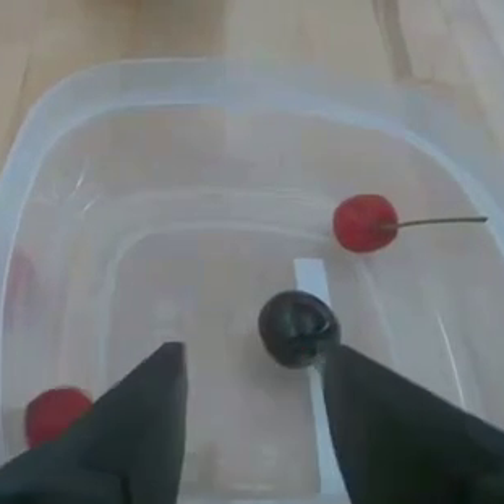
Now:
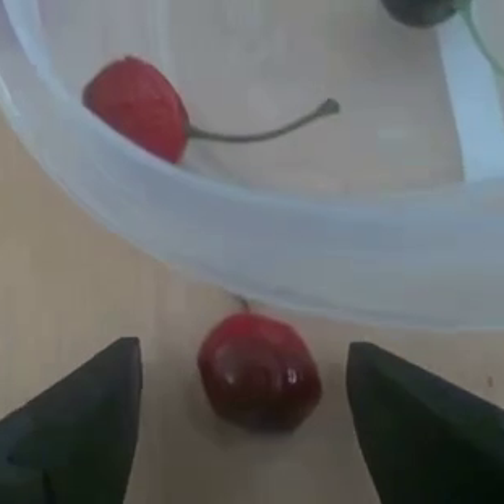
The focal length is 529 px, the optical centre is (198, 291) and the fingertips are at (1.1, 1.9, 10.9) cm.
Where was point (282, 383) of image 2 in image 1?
out of view
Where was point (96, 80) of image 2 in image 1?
[34, 402]
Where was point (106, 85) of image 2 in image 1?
[40, 408]
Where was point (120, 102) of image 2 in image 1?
[48, 424]
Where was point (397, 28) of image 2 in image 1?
[273, 364]
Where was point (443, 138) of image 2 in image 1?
[303, 457]
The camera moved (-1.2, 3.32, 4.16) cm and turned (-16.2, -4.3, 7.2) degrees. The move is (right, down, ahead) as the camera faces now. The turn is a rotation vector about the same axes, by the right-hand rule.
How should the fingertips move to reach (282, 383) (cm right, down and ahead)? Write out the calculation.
Match in image 1: out of view, so can't triangulate
Depth by eye: about 10.4 cm
Right of the camera = (x - centre x) * depth / focal length = (282 - 198) * 10.4 / 529 = 1.7 cm
Down from the camera = (y - centre y) * depth / focal length = (383 - 291) * 10.4 / 529 = 1.8 cm
Offset = (right, down, depth) - fingertips = (1.7, 1.8, 10.4) - (1.1, 1.9, 10.9) = (0.6, -0.1, -0.5) cm
Between the fingers? yes
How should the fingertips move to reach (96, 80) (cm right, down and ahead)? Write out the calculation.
Match in image 1: (34, 402)
Lens distortion: small
With the camera's turn undone = (34, 402) rotated by (16.2, 4.3, -7.2) degrees = (85, 267)
Parallax in y = 267 - 80 = 187 px
Pixels from centre = 267 - 291 = -24 px
Depth = (focal length * move down - pixels from centre * move ahead) / parallax = (529 * 3.32 - (-24) * 4.16) / 187 = (1756.28 - (-99.84)) / 187 = 1856.12 / 187 = 9.9 cm
Right of the camera = (x - centre x) * depth / focal length = (96 - 198) * 9.9 / 529 = -1.9 cm
Down from the camera = (y - centre y) * depth / focal length = (80 - 291) * 9.9 / 529 = -3.9 cm
Offset = (right, down, depth) - fingertips = (-1.9, -3.9, 9.9) - (1.1, 1.9, 10.9) = (-3.0, -5.8, -1.0) cm
Between the fingers? no
